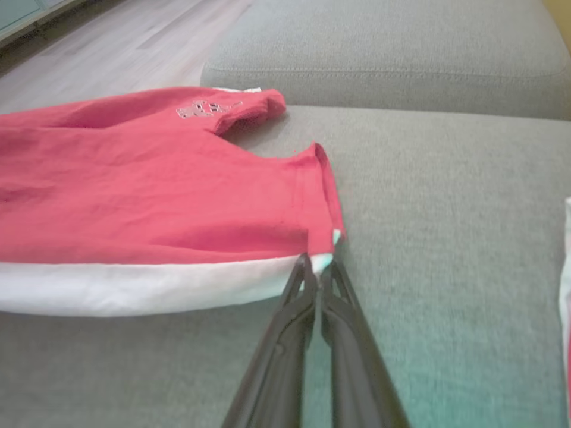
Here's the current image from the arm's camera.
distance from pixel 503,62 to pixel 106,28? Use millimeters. 2343 mm.
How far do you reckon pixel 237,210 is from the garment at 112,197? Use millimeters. 79 mm.
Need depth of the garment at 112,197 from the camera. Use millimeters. 185 mm.
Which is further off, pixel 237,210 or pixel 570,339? Pixel 237,210.
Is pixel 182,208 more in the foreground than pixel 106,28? Yes.
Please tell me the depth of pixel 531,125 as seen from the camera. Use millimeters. 218 mm.
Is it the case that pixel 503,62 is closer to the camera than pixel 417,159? No.
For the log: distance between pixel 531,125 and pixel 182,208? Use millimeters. 267 mm.
